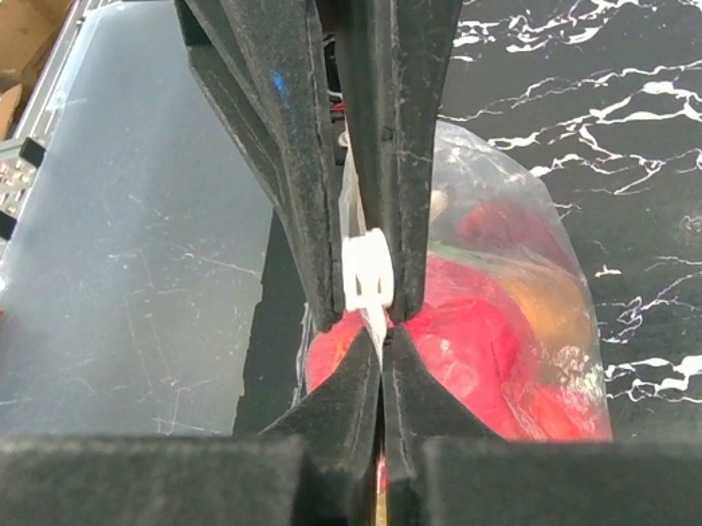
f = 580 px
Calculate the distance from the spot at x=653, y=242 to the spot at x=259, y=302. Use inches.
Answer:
about 12.3 inches
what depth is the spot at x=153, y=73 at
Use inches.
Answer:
about 29.7 inches
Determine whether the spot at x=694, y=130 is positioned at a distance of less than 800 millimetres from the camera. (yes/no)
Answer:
yes
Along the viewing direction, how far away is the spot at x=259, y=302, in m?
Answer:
about 0.506 metres
